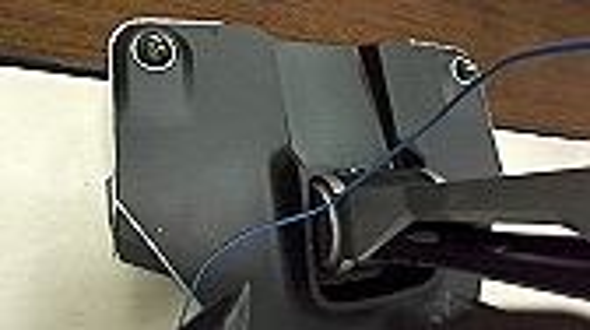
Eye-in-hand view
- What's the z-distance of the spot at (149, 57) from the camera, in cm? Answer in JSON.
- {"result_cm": 40.6}
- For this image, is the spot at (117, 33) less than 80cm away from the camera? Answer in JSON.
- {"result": true}
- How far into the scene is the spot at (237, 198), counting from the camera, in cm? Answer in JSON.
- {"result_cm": 41.2}
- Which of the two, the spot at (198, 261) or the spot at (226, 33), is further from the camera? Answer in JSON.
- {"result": "spot at (226, 33)"}
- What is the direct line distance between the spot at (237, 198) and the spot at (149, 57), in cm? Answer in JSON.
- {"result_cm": 21.2}
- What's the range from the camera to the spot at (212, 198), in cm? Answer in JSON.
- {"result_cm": 40.4}
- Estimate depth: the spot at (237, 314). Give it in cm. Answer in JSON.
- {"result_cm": 10.4}
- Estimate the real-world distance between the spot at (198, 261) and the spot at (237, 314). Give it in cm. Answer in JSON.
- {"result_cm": 30.2}
